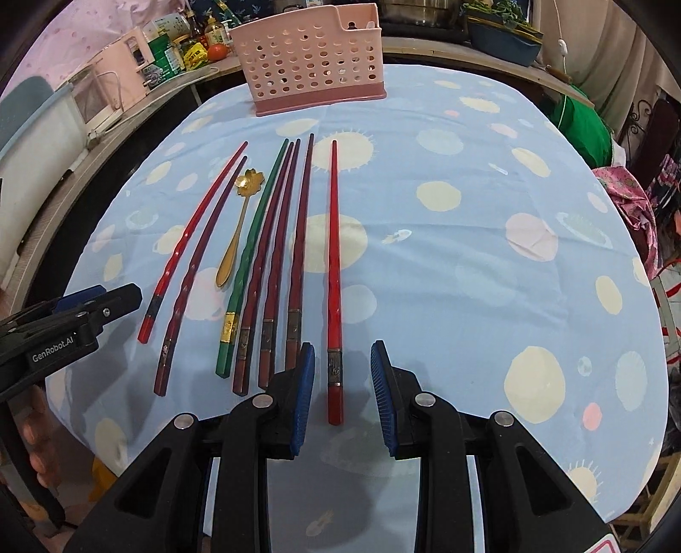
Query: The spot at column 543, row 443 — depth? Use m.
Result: approximately 0.094 metres
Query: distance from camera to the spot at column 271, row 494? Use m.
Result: approximately 0.104 metres
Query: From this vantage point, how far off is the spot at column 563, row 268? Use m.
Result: approximately 0.142 metres
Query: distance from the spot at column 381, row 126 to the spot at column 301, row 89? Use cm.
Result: approximately 13.4 centimetres
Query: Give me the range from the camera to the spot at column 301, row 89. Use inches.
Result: approximately 10.7 inches
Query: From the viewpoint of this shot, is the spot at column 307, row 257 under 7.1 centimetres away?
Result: no
